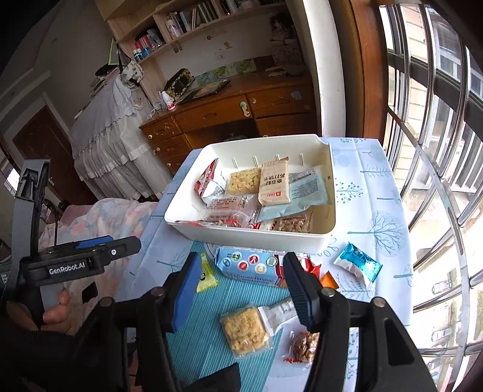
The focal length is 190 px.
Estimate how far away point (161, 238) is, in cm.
43.8
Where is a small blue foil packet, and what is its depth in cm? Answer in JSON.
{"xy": [353, 259], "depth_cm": 24.8}
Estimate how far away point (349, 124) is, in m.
0.617
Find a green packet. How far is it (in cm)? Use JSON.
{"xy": [207, 282], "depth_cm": 31.3}
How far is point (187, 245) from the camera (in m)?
0.397
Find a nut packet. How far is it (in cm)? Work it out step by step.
Pixel: (274, 180)
Edge pixels: (260, 182), (288, 180)
Apparent span = √((288 − 260)² + (182 − 180)²) = 28 px
Physical span ≈ 5.7 cm
Distance = focal length × physical span / apparent span = 190 × 5.7 / 28 = 38.7 cm
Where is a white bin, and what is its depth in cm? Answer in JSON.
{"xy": [305, 151], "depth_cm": 39.5}
